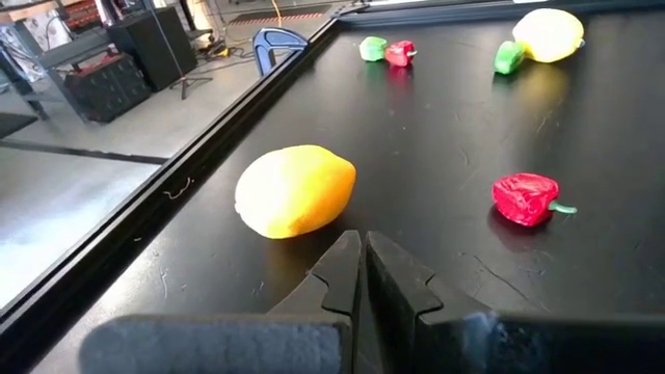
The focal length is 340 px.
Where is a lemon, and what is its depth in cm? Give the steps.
Position in the image: (294, 187)
Opposite edges: (235, 207), (356, 174)
Apparent span = sqrt((356 - 235)^2 + (207 - 174)^2) = 125 px
Physical span: about 8.1 cm
Depth = focal length * physical span / apparent span = 340 * 8.1 / 125 = 22.0 cm
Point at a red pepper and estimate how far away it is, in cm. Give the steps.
Position in the image: (525, 192)
Opposite edges: (525, 172), (540, 221)
Apparent span = sqrt((540 - 525)^2 + (221 - 172)^2) = 51 px
Physical span: about 3.1 cm
Depth = focal length * physical span / apparent span = 340 * 3.1 / 51 = 20.7 cm
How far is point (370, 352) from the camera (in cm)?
16.5
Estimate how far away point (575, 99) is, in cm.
30.2
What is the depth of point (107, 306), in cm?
21.5
